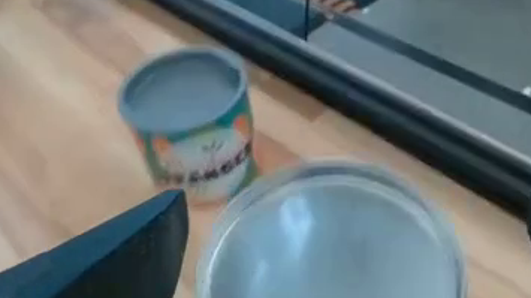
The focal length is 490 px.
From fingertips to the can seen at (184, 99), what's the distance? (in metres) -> 0.154
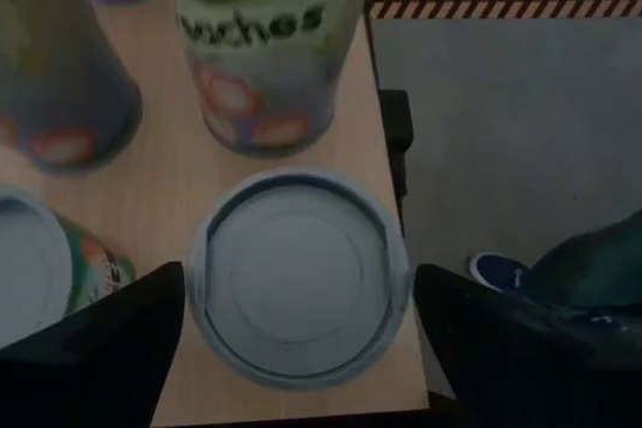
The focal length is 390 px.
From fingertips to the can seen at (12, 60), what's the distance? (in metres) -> 0.112
